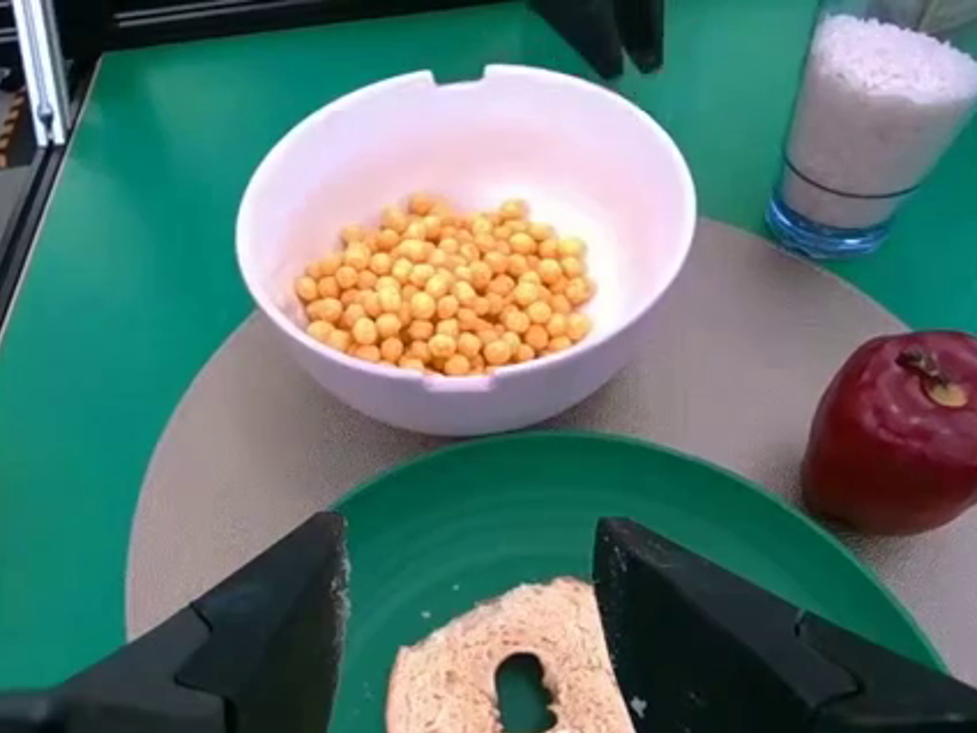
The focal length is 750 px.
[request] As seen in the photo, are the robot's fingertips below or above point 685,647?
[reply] Above
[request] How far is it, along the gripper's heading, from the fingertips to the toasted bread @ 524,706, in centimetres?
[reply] Roughly 11.4 cm
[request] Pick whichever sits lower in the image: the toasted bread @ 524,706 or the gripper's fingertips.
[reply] The toasted bread @ 524,706
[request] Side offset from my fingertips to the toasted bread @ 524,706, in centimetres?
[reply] Right by 3.0 cm
